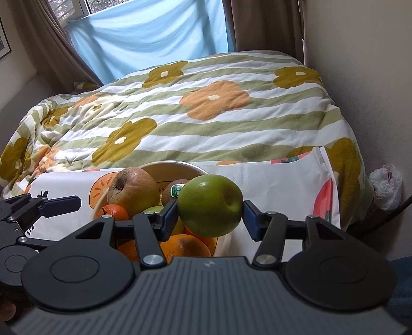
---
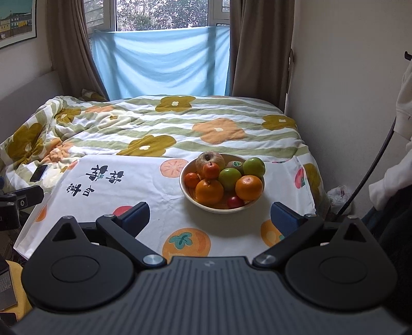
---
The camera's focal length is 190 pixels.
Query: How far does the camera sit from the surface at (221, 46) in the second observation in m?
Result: Around 1.496 m
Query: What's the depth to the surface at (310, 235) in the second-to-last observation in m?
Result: Around 0.070 m
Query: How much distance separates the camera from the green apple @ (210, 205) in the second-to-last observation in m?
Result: Around 0.121 m
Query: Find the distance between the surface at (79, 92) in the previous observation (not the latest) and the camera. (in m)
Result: Around 1.383 m
